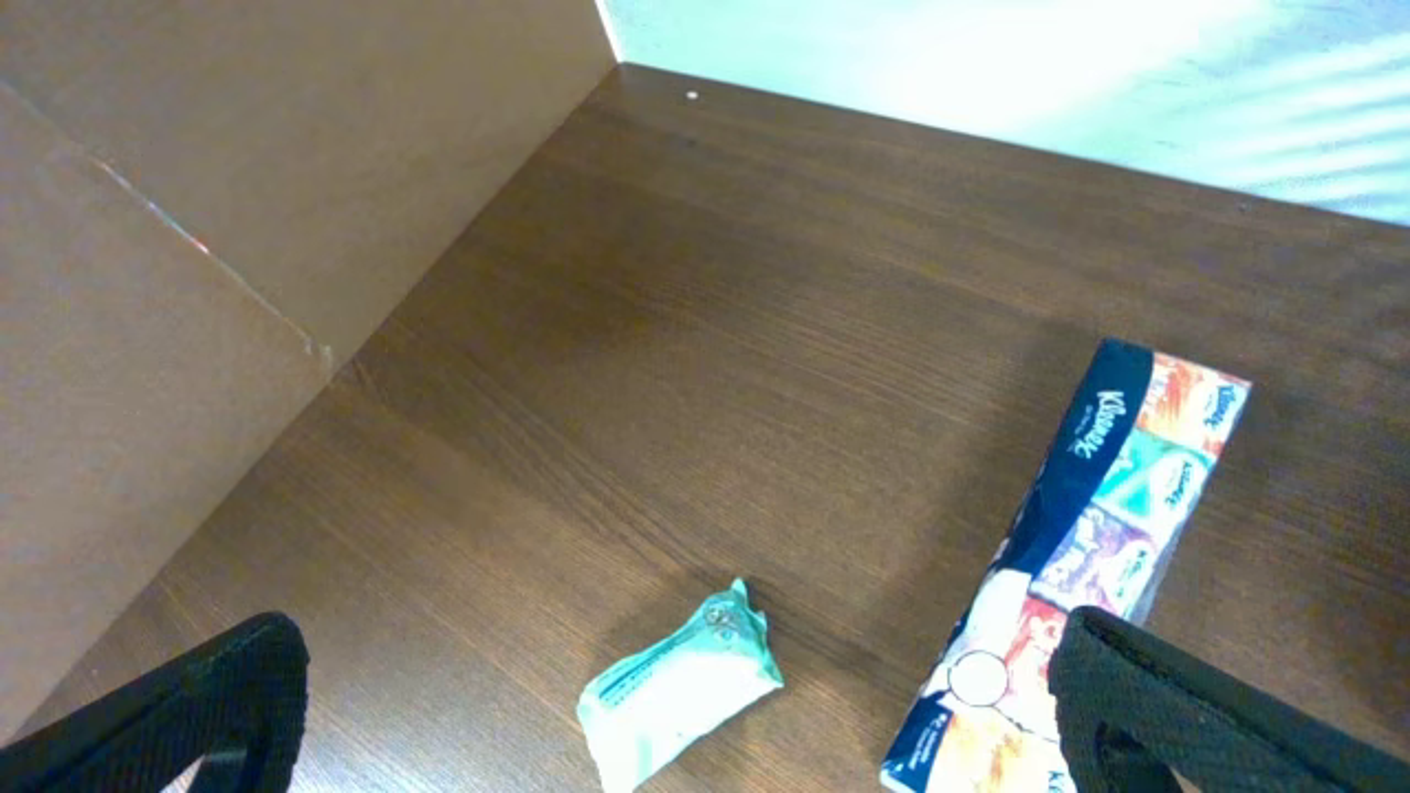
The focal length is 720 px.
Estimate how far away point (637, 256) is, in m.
0.59
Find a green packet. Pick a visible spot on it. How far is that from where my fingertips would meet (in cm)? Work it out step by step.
Where the fingertips would meet: pixel (699, 651), depth ≈ 9.5 cm
Green packet: pixel (673, 690), depth ≈ 37.2 cm
Ahead = object depth − fingertip depth = 37.2 − 9.5 = 27.7 cm
Right of the fingertips ≈ -1.7 cm
Down from the fingertips ≈ 11.8 cm
Distance = √(ahead² + right² + down²) = √(27.7² + (-1.7)² + 11.8²) = 30.2 cm
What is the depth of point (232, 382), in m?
0.53
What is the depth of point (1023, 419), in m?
0.45
